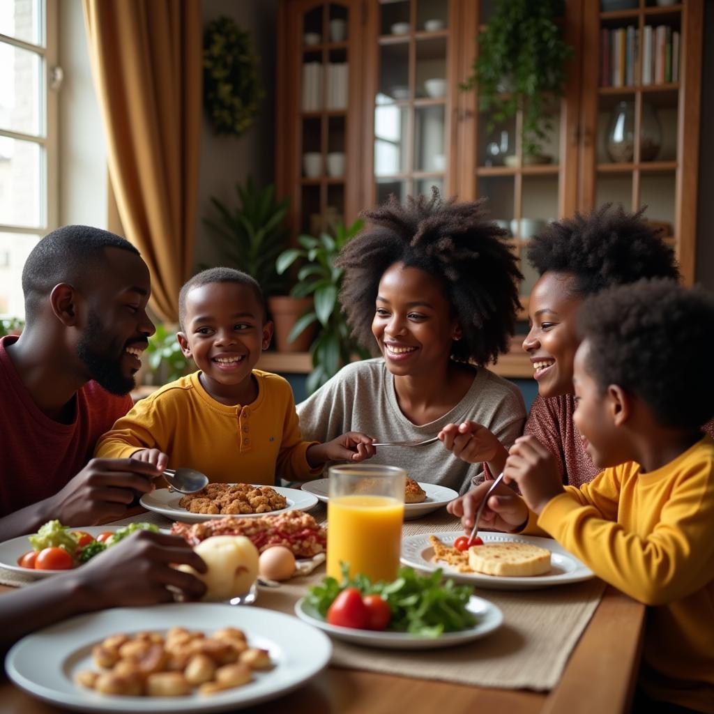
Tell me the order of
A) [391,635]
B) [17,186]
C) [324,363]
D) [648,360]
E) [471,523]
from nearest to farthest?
[391,635]
[648,360]
[471,523]
[17,186]
[324,363]

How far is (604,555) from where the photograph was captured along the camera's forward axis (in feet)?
3.69

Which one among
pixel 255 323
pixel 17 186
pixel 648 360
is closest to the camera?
pixel 648 360

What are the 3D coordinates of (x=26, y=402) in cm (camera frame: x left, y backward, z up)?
(63, -161, -9)

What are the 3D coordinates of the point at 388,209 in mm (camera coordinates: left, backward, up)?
(-85, -2246, 395)

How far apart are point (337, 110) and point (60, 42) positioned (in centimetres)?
158

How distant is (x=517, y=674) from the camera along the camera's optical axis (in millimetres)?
877

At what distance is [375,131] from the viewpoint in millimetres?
4645

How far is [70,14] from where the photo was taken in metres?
3.65

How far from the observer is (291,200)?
4.79 meters

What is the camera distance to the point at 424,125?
4.55 metres

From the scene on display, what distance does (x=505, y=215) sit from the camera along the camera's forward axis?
4.44 metres

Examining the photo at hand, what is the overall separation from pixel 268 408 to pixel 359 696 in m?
1.24

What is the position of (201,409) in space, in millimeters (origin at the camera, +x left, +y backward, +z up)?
(361, -1943, -122)

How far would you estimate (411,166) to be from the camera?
15.0 feet

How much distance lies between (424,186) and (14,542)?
143 inches

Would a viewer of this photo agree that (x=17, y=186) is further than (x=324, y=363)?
No

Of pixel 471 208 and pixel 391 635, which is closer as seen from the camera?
pixel 391 635

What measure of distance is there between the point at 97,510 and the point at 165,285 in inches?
103

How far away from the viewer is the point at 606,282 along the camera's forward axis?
1.86 metres

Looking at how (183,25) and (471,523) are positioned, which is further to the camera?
(183,25)

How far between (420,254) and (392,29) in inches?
112

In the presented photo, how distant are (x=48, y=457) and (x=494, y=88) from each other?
3250mm
